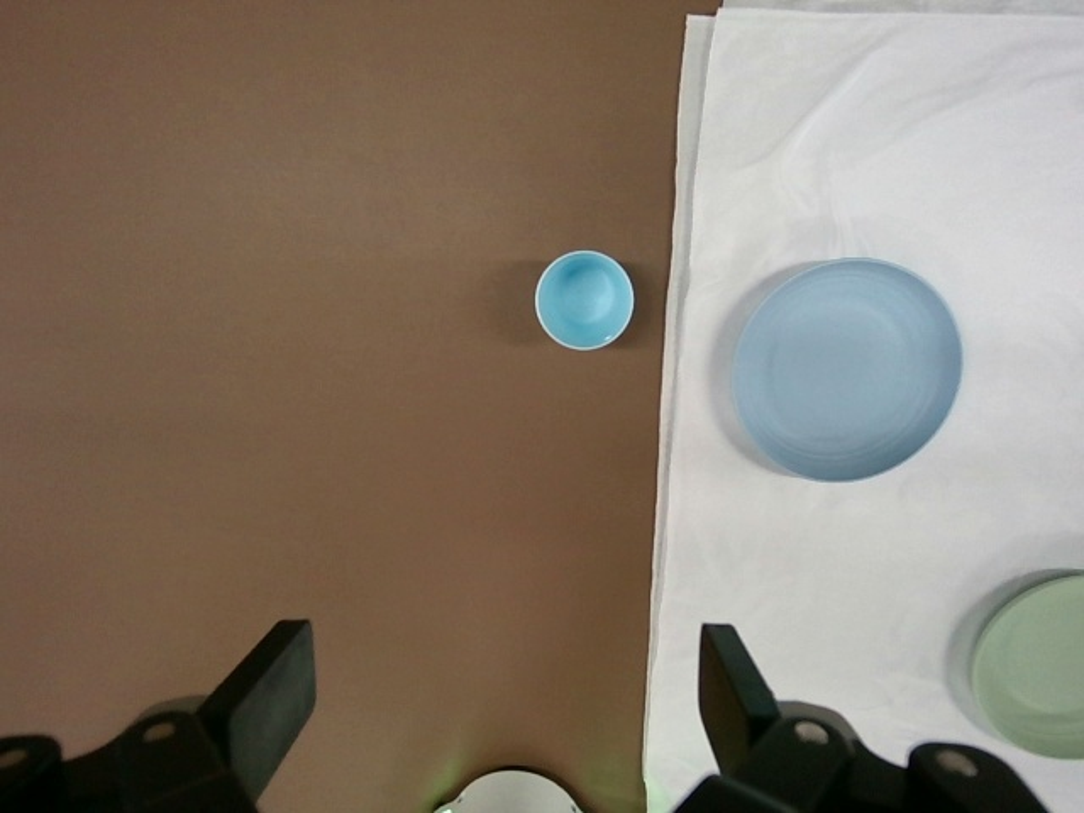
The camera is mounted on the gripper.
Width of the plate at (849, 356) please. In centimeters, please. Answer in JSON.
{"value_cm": 20}
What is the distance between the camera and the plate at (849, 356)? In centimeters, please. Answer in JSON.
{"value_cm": 58}
